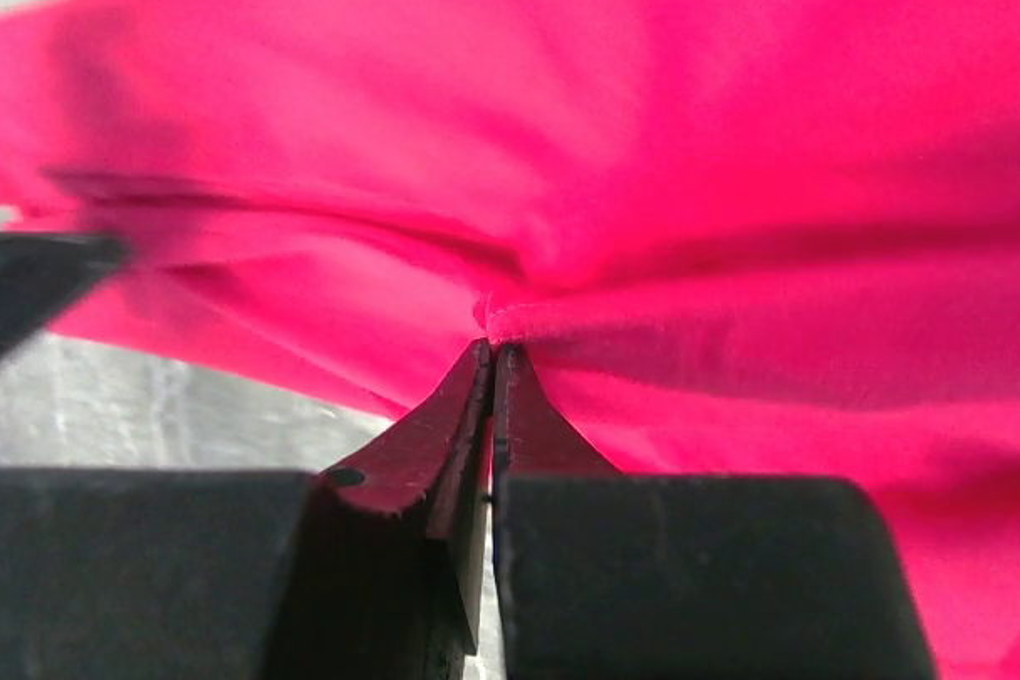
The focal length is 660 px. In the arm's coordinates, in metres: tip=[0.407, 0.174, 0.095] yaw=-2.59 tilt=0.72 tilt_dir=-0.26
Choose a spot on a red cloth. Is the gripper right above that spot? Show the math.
Red cloth: pixel (698, 138)
Spot straight below the gripper: (621, 261)
Offset right in the image ~ 0.019 m
Offset up in the image ~ 0.039 m
Image right, in the arm's axes = (cos(yaw), sin(yaw)) = (cos(-2.59), sin(-2.59)) = (-0.852, -0.524)
Image up, in the arm's axes = (-sin(yaw), cos(yaw)) = (0.524, -0.852)
Move = offset right * image right + offset up * image up = 0.019 * (-0.852, -0.524) + 0.039 * (0.524, -0.852) = (0.004, -0.043) m
Goal = tip + move = (0.407, 0.174) + (0.004, -0.043) = (0.411, 0.131) m
Length of the move = sqrt(0.004**2 + (-0.043)**2) = 0.043 m
Lined up (within 0.02 m)? 0.043 >= 0.02, so no
